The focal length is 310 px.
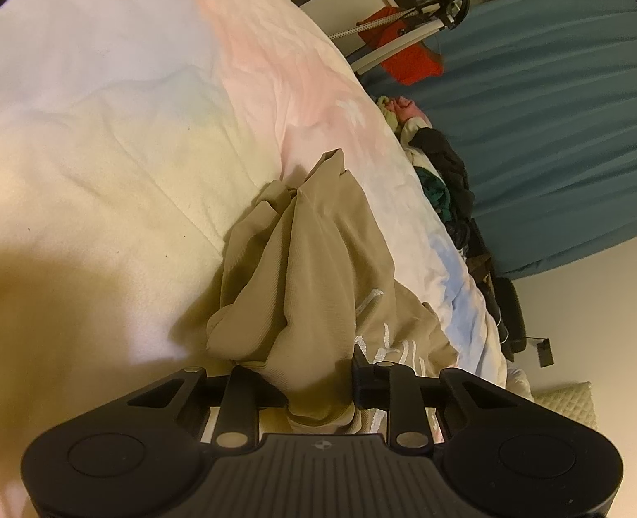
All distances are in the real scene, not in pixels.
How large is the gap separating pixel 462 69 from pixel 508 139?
1.334ft

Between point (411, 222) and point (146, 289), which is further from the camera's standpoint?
point (411, 222)

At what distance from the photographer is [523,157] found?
1240 millimetres

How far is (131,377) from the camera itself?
0.365ft

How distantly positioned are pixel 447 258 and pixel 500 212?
119.8cm

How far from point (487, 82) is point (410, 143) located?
540 mm

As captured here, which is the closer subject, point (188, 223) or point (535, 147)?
point (188, 223)

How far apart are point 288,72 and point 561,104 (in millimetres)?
1490

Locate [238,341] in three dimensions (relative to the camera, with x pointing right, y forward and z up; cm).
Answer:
(-3.1, 11.2, -3.1)

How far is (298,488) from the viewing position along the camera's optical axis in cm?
4.6

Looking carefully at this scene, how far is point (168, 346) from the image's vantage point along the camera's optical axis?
130 mm

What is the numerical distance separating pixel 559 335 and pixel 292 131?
1957mm

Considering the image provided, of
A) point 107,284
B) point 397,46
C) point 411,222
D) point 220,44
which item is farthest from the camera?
point 397,46

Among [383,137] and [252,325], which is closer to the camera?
[252,325]

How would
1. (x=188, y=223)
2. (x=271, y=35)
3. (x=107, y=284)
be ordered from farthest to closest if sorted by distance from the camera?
1. (x=271, y=35)
2. (x=188, y=223)
3. (x=107, y=284)

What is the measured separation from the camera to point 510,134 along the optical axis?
47.35 inches

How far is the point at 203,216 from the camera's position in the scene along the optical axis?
166 mm

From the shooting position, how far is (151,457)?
48mm

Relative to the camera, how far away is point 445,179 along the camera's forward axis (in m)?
1.22

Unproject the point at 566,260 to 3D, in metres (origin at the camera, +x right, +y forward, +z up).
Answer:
(1.588, 1.492, 0.014)

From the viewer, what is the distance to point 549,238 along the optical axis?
4.724 ft

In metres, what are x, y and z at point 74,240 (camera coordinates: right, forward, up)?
(-0.106, 0.102, 0.010)

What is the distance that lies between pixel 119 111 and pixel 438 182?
3.981ft
